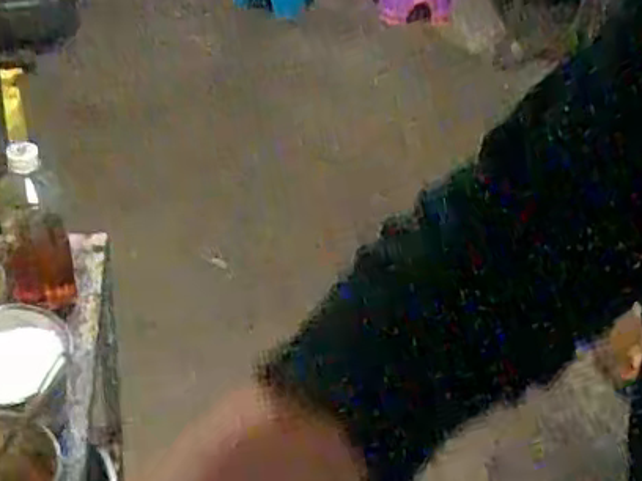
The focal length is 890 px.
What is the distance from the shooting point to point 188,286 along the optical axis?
3.120 feet

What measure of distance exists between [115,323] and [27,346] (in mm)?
102

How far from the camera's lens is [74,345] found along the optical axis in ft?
2.685

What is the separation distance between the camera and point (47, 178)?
82.2 centimetres

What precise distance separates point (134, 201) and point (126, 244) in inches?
2.52

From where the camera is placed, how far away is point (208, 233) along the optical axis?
2.975 ft

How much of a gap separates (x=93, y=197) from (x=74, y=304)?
105 millimetres

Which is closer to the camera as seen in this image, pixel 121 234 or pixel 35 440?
pixel 35 440

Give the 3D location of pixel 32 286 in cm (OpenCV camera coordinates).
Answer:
(-28.4, 4.6, 87.0)

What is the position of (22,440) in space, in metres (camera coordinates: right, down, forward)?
(-0.233, 0.157, 0.689)

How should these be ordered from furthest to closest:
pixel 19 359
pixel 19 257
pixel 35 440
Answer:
pixel 19 257, pixel 19 359, pixel 35 440

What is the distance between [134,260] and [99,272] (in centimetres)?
4.5

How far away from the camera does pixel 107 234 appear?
911 mm

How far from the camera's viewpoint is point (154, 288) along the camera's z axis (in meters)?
0.981

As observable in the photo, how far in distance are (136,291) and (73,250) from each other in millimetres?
83

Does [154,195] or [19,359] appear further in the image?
[154,195]

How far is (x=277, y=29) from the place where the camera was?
0.680m

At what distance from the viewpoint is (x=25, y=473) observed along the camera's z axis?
2.243ft

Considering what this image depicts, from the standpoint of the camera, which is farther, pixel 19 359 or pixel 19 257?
pixel 19 257

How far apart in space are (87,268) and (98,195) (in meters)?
0.091

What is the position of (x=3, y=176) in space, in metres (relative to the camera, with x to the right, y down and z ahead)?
(-0.294, -0.059, 0.818)

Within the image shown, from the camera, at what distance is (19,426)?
691 millimetres

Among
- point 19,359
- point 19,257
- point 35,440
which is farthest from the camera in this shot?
point 19,257
